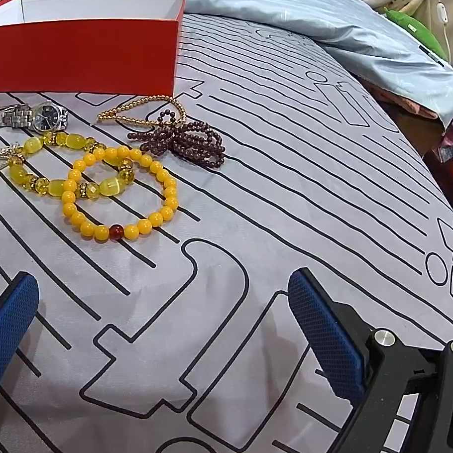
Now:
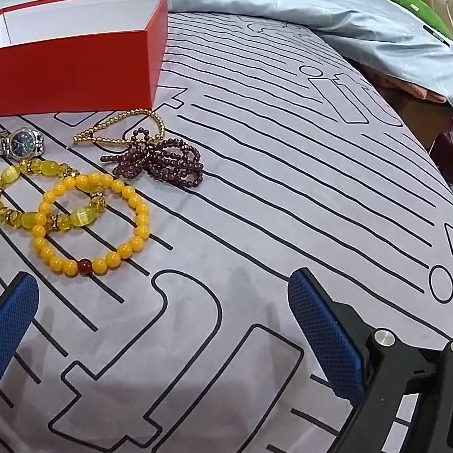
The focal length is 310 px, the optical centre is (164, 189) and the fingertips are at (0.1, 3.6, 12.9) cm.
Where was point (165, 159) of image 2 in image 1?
[190, 140]
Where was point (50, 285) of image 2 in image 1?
[79, 251]
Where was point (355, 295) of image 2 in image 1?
[364, 271]
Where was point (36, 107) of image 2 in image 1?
[54, 86]
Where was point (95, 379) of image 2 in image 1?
[130, 342]
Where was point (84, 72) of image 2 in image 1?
[110, 54]
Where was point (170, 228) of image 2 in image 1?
[197, 202]
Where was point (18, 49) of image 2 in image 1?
[38, 27]
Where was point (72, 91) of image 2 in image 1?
[92, 74]
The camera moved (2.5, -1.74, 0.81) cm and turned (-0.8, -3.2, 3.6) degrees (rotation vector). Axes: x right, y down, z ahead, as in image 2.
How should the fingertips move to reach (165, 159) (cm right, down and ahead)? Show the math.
In image 1: (190, 140)
Lens distortion: small
With the camera's turn undone = (190, 140) rotated by (0.8, 3.2, -3.6) degrees = (204, 133)
Shift in x = 204 − 165 = 39 px
Pixels from centre = 204 − 164 = 40 px
Depth = (focal length × move right − pixels from centre × move ahead) / shift = (310 × 2.5 − 40 × 0.81) / 39 = (775 − 32.4) / 39 = 742.6 / 39 = 19.0 cm
Right of the camera = (x − centre x) × depth / focal length = (165 − 164) × 19.0 / 310 = 0.1 cm
Down from the camera = (y − centre y) × depth / focal length = (159 − 189) × 19.0 / 310 = -1.8 cm
From the fingertips = (right, down, depth) − fingertips = (0.1, -1.8, 19.0) − (0.1, 3.6, 12.9) = (0.0, -5.4, 6.1) cm
Between the fingers? no
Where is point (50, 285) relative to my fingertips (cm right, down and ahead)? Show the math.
In image 1: (79, 251)
Lens distortion: too large to triangulate
Depth ≈ 14.2 cm
Right of the camera ≈ -5.7 cm
Down from the camera ≈ 4.8 cm
From the fingertips = (right, down, depth) − fingertips = (-5.7, 4.8, 14.2) − (0.1, 3.6, 12.9) = (-5.8, 1.2, 1.3) cm
Between the fingers? no
